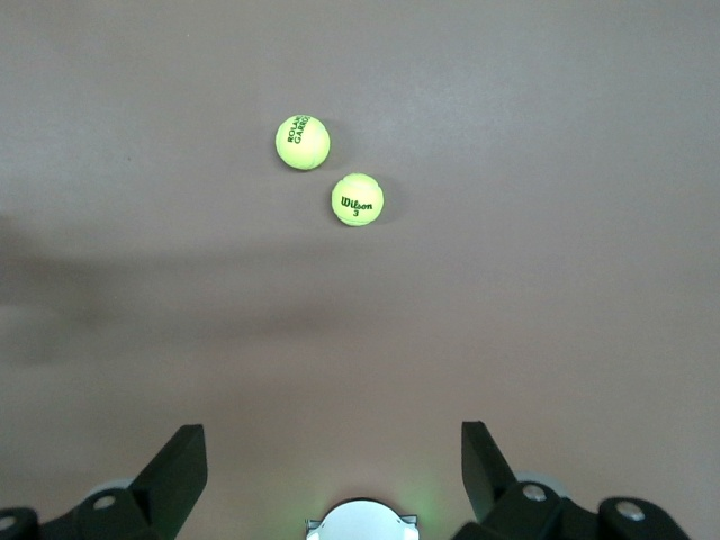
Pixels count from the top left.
How far in front of the end effector tip, along its axis, is the Wilson ball @ (357,199) (centimetres)?
39.7
Left/right offset of the Wilson ball @ (357,199) with respect to the end effector (centimetres)?
right by 0.8
What's the tool-frame vertical offset between the gripper's line and the Wilson ball @ (357,199) (centimetres)?
up by 10.5
